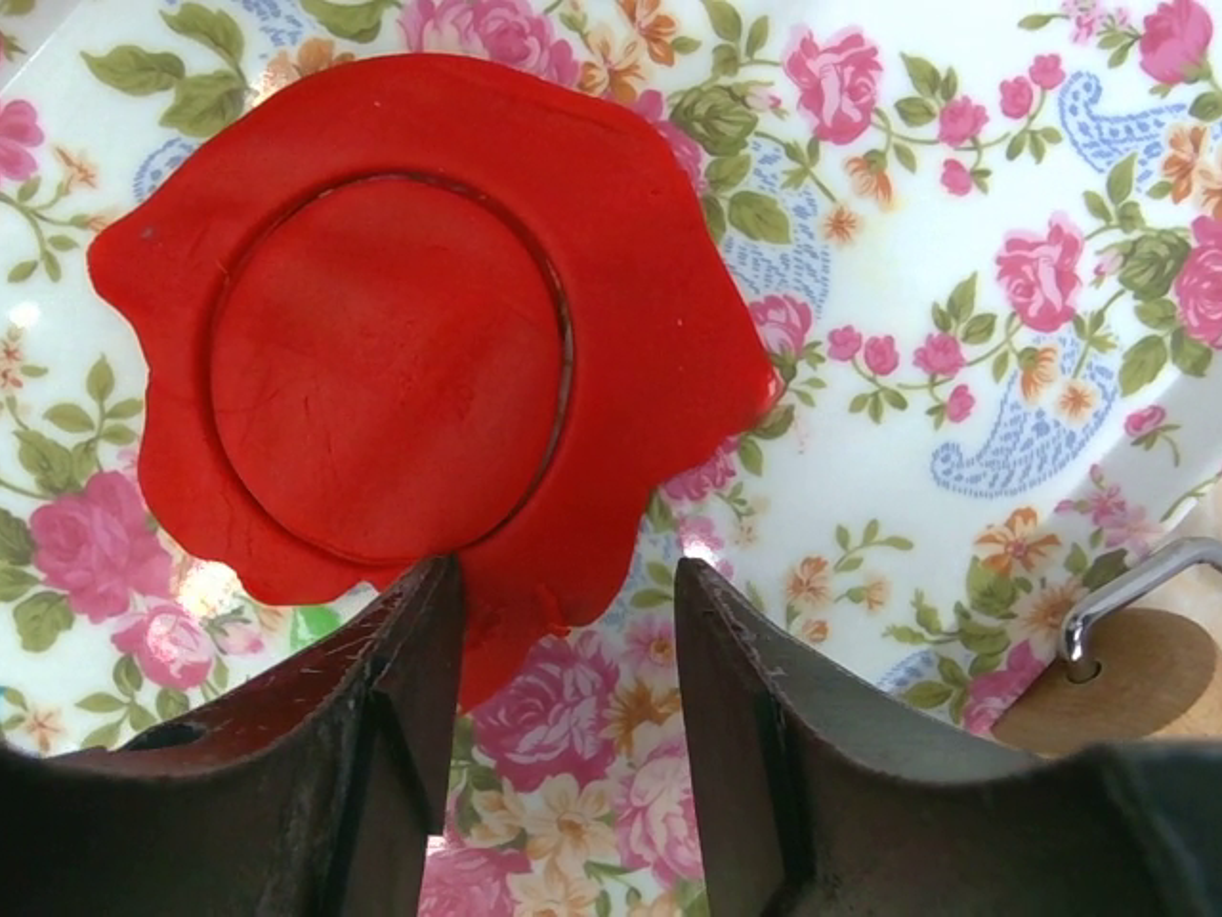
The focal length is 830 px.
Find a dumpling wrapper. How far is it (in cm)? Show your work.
Location: (388, 369)
Endpoints: (181, 543), (684, 170)
Apparent size = √((684 − 181)² + (543 − 170)²) = 626 px
True size ≈ 11.0 cm
Distance from the camera = focal length × true size ÷ apparent size = 830 × 11.0 ÷ 626 = 14.6 cm
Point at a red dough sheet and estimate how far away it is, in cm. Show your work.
Location: (646, 325)
Endpoints: (181, 543), (682, 170)
Apparent size = √((682 − 181)² + (543 − 170)²) = 625 px
True size ≈ 11.0 cm
Distance from the camera = focal length × true size ÷ apparent size = 830 × 11.0 ÷ 625 = 14.6 cm
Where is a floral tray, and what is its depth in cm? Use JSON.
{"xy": [1001, 230], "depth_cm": 15.3}
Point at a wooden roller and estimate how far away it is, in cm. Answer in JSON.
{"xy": [1144, 677], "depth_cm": 13.4}
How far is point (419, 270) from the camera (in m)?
0.141
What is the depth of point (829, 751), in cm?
6.7
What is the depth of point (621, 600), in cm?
15.4
